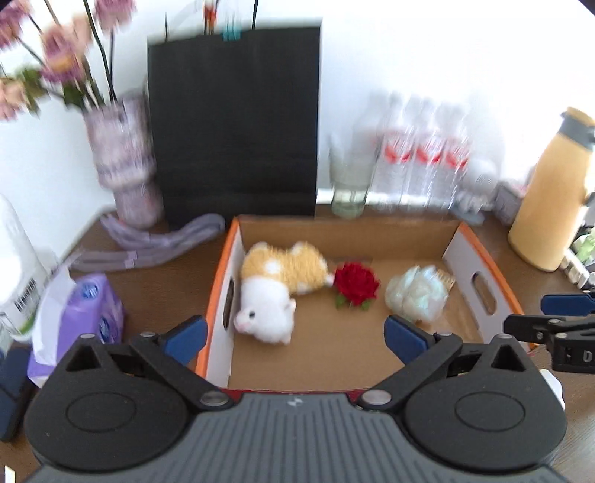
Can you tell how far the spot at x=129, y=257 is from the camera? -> 0.391 meters
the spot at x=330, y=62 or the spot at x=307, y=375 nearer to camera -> the spot at x=307, y=375
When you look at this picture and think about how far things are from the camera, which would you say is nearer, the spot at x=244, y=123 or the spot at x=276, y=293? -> the spot at x=276, y=293
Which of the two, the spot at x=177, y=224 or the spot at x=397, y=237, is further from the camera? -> the spot at x=177, y=224
